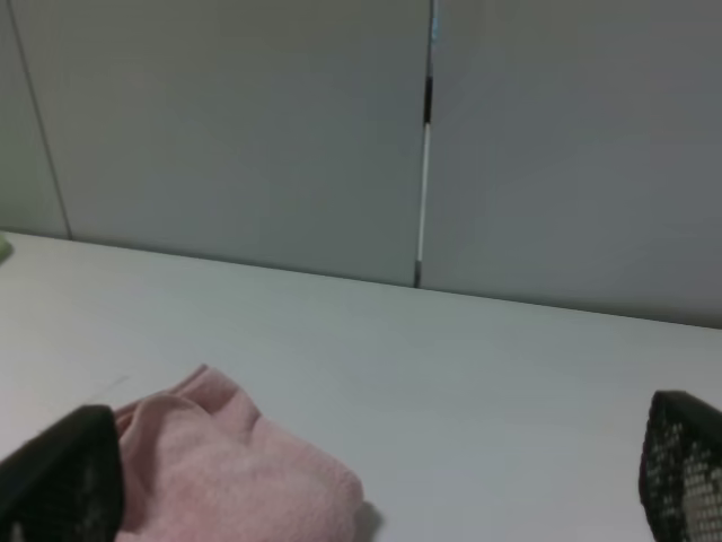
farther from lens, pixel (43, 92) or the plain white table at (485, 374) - pixel (43, 92)
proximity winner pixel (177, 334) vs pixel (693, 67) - pixel (693, 67)
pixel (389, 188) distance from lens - 66 centimetres
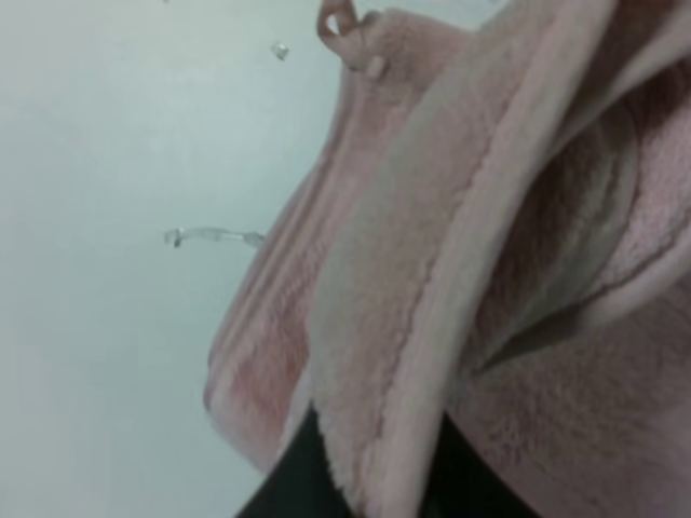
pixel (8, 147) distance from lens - 30 centimetres
